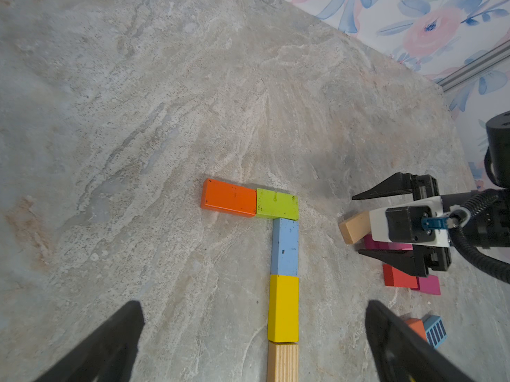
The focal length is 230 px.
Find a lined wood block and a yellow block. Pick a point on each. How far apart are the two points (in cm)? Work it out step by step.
Lined wood block: pixel (284, 353), depth ≈ 23.7 cm
Yellow block: pixel (284, 285), depth ≈ 25.9 cm
Difference in the image plane ≈ 5.5 cm
Depth difference = 25.9 − 23.7 = 2.2 cm
Total distance = √(difference in the image plane² + depth difference²) = √(5.5² + 2.2²) = 5.9 cm
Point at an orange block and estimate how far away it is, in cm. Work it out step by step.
Position in the image: (228, 198)
Opposite edges: (202, 192), (256, 203)
Size in the image = √((256 − 202)² + (203 − 192)²) = 55 px
Actual size ≈ 6.3 cm
Depth = focal length × actual size ÷ size in the image = 230 × 6.3 ÷ 55 = 26.3 cm
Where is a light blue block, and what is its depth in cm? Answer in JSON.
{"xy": [286, 227], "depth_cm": 28.2}
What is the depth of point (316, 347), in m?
0.273
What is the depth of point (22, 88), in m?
0.208
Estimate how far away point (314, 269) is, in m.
0.302
